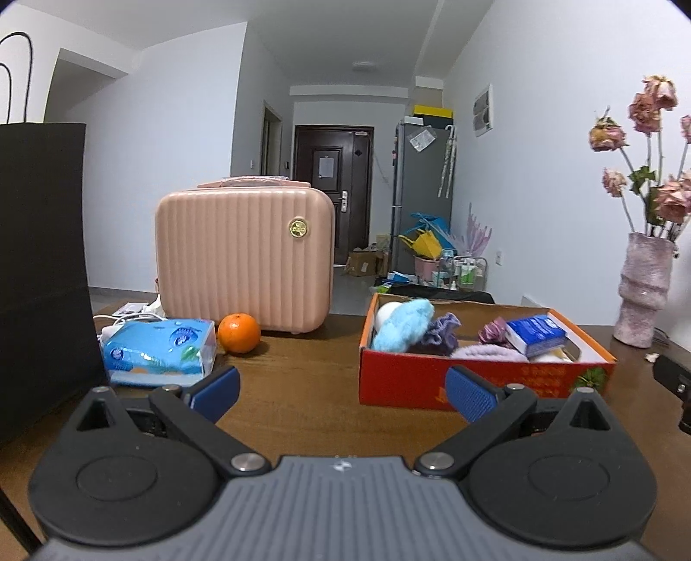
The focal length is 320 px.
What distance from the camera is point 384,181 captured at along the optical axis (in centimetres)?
456.1

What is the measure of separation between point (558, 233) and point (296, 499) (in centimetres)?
147.9

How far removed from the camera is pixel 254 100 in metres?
2.742

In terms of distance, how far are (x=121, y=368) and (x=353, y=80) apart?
4516mm

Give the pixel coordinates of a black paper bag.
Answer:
(41, 276)

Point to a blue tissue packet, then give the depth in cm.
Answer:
(161, 352), 33.1 cm

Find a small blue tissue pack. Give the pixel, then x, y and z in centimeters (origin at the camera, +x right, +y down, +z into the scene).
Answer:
[535, 333], at (24.3, 5.7, 35.6)

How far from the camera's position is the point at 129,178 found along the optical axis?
2.503 m

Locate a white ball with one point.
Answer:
[386,311]

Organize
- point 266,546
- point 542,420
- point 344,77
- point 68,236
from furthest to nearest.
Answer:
point 344,77 > point 68,236 > point 542,420 > point 266,546

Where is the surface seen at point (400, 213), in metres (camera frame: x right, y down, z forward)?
(0.532, -0.708, 2.961)

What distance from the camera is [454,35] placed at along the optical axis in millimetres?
2042

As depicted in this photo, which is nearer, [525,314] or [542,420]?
[542,420]

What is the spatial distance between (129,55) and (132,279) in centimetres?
243.6

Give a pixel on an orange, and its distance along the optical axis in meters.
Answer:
(238, 333), 0.434 meters

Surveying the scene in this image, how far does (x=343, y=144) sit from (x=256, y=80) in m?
1.977

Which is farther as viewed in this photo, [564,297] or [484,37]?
[484,37]

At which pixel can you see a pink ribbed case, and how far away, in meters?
(243, 263), 0.483 meters

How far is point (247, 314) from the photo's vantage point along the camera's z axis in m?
0.465

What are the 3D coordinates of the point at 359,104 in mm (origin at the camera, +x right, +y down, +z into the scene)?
(234, -2704, 4190)

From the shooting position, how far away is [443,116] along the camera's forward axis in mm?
2763

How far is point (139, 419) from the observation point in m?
0.081

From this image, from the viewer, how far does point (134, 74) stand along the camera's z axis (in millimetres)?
2221
